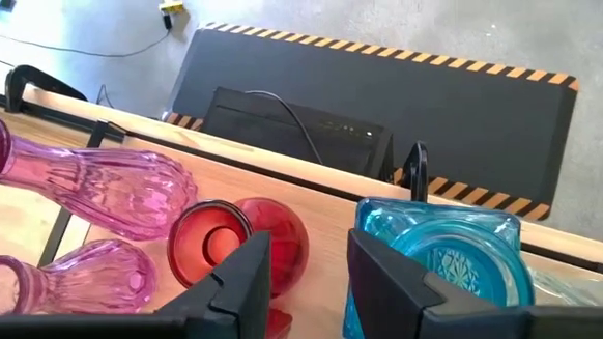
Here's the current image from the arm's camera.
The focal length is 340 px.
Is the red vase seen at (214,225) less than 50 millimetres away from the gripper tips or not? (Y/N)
N
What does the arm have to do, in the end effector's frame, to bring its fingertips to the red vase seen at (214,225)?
left: 42 millimetres, then down: 21 millimetres, then forward: 52 millimetres
